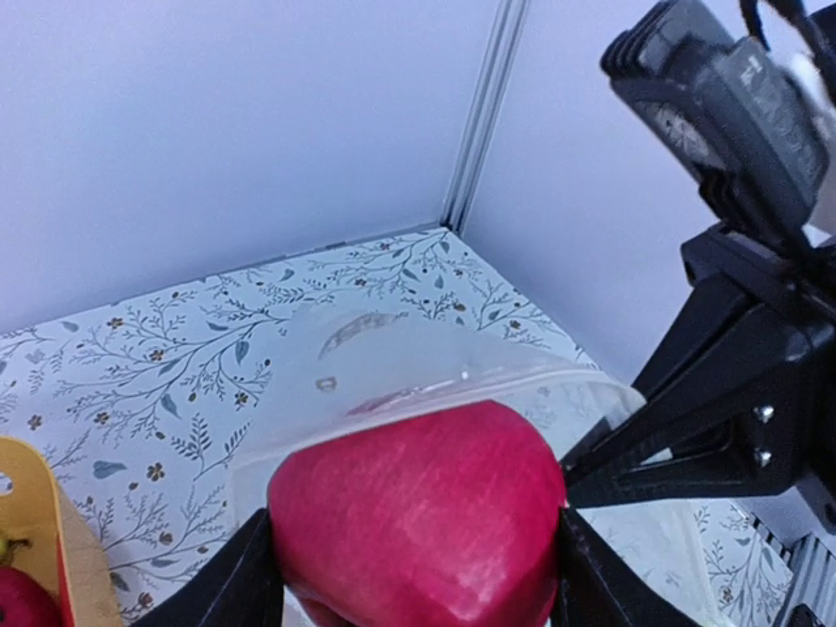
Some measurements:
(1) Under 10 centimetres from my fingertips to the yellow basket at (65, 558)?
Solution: No
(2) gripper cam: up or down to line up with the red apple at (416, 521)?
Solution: Up
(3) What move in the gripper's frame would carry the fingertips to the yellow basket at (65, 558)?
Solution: Left by 17.6 centimetres, down by 9.3 centimetres and forward by 2.0 centimetres
